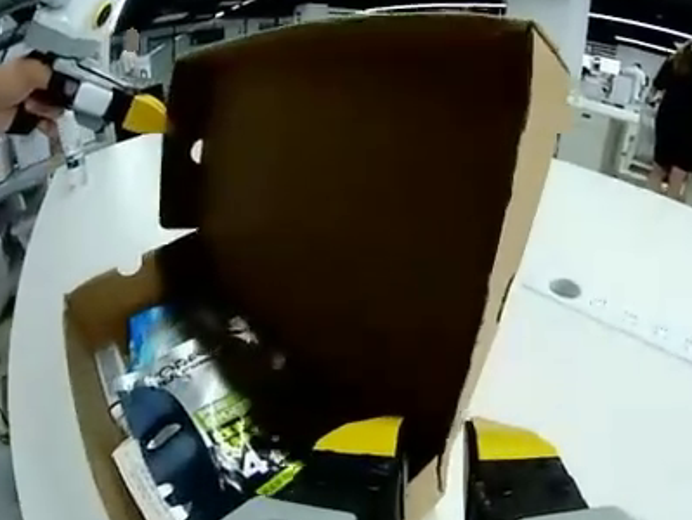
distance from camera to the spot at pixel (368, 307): 18.3 centimeters.
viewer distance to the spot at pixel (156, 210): 62.5 centimeters.
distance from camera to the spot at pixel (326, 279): 20.3 centimeters.
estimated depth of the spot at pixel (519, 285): 38.8 centimeters.
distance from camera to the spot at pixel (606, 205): 58.3 centimeters.
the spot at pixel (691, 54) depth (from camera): 128.4 centimeters.
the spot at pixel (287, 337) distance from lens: 24.5 centimeters.
